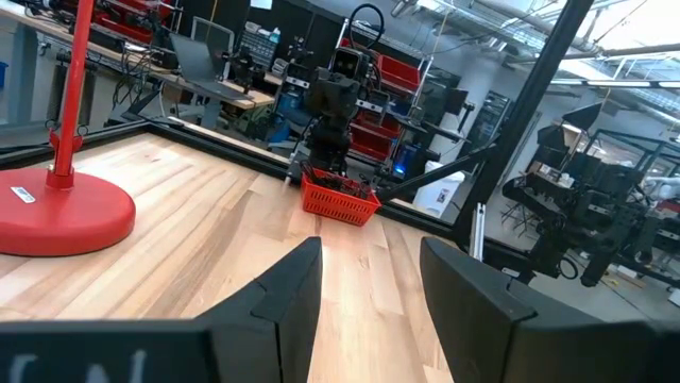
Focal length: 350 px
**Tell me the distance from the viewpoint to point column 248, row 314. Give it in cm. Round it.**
6 centimeters

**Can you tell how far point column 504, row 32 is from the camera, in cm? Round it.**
476 centimeters

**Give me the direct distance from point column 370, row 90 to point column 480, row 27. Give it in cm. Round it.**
512 centimeters

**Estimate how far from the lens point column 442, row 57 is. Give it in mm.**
4911 millimeters

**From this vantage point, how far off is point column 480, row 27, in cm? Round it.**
481 centimeters

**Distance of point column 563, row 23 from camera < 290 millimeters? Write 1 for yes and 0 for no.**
0

